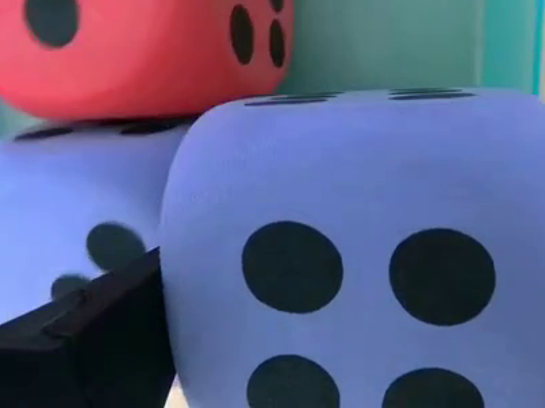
tool tip to the red die, distance please
A rough figure will do. 3 inches, roughly.
